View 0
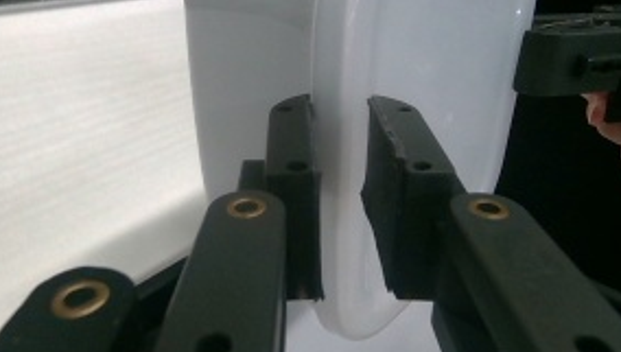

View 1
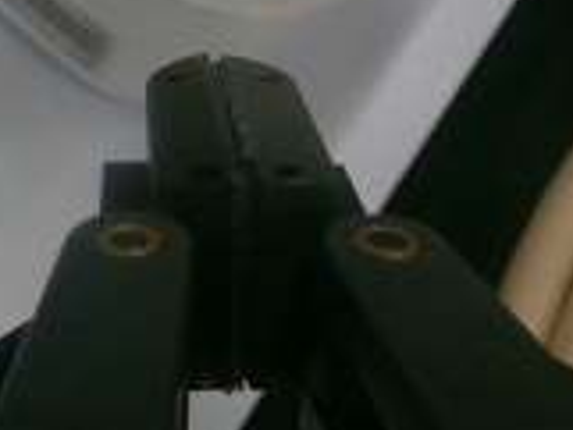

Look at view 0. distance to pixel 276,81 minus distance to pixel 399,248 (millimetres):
53
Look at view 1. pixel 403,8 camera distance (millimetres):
209
